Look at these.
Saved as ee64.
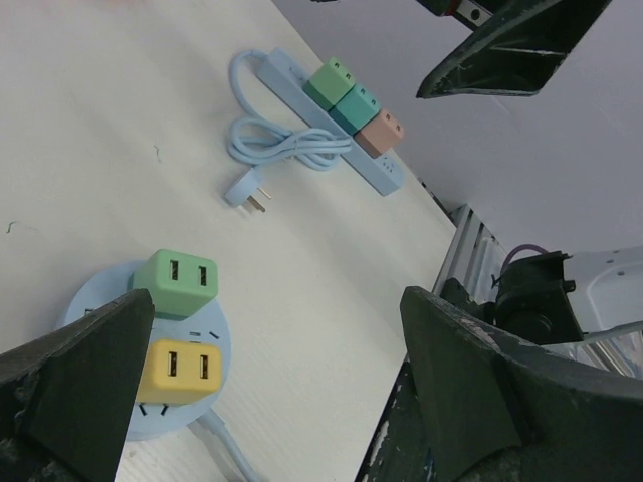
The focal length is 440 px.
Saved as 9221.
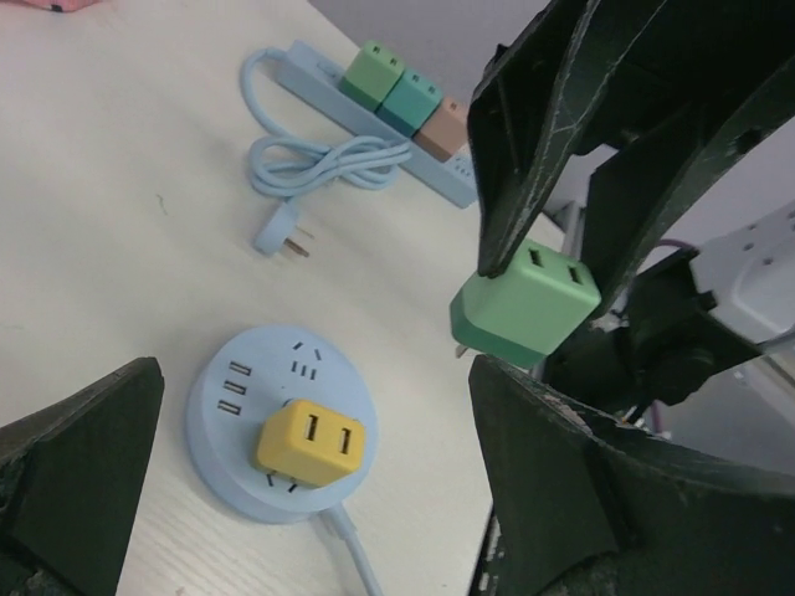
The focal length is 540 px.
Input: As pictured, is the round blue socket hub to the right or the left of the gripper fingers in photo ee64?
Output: left
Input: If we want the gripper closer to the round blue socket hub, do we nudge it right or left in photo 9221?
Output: left
